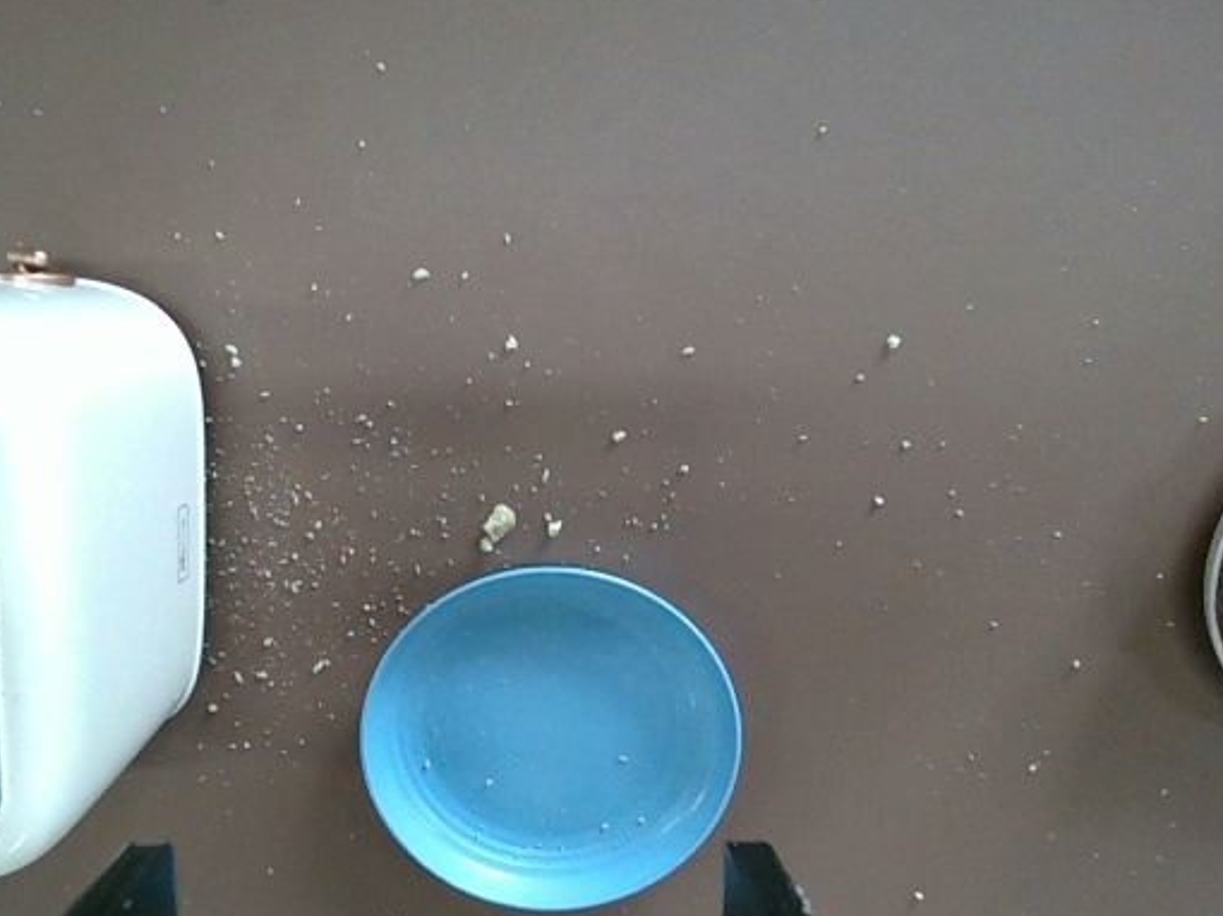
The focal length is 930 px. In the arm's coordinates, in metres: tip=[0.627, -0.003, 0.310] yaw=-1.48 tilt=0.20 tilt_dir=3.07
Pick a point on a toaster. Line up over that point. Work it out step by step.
Toaster: at (49, 547)
Spot straight below the gripper: (509, 459)
Error right in the image ≈ -0.157 m
Error up in the image ≈ 0.006 m (measured parallel to the ground, though from here the point appears below the landing spot)
Image right, in the arm's axes = (cos(yaw), sin(yaw)) = (cos(-1.48), sin(-1.48)) = (0.091, -0.996)
Image up, in the arm's axes = (-sin(yaw), cos(yaw)) = (0.996, 0.091)
Move = error right * image right + error up * image up = -0.157 * (0.091, -0.996) + 0.006 * (0.996, 0.091) = (-0.008, 0.157) m
New position = tip + move = (0.627, -0.003) + (-0.008, 0.157) = (0.619, 0.154) m
Length of the move = sqrt((-0.008)^2 + 0.157^2) = 0.157 m
Lined up to begin with (within 0.02 m)? 0.157 >= 0.02, so no
